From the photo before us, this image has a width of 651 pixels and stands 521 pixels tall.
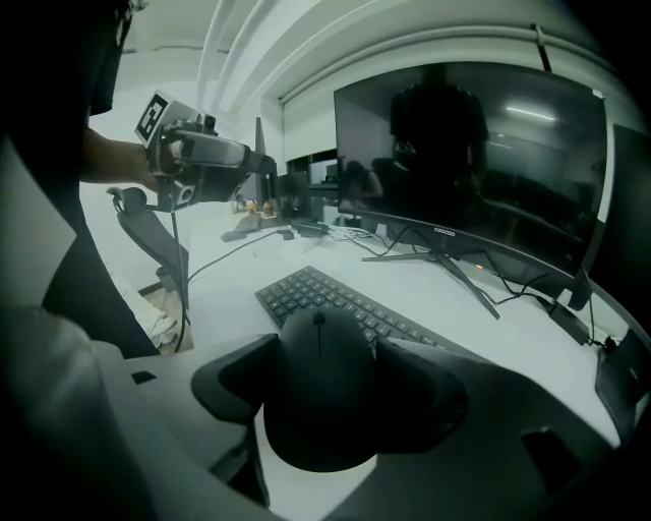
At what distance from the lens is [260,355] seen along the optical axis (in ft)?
0.277

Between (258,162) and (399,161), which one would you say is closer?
(258,162)

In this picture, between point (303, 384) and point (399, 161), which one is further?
point (399, 161)

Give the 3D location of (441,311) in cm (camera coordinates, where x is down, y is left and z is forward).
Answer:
(9.0, -20.1, 22.5)

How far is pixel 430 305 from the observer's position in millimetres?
242

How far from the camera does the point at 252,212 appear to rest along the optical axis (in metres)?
0.998

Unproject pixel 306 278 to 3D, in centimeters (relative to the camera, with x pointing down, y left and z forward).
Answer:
(3.6, 4.1, 30.1)

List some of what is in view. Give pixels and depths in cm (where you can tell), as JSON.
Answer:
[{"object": "keyboard", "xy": [336, 295], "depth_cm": 25.1}, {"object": "mouse", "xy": [323, 371], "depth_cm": 8.0}, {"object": "large monitor", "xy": [478, 163]}]

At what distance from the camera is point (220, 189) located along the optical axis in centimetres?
18.7

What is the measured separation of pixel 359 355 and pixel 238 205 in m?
1.568

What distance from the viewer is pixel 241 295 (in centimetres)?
27.5

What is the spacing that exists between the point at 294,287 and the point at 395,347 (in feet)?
0.729

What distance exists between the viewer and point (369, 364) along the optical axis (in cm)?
9.0

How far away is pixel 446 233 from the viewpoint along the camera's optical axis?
277mm

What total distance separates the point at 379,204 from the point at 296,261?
262 mm

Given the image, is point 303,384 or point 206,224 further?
point 206,224

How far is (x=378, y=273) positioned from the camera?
342mm

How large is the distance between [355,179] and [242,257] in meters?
0.394
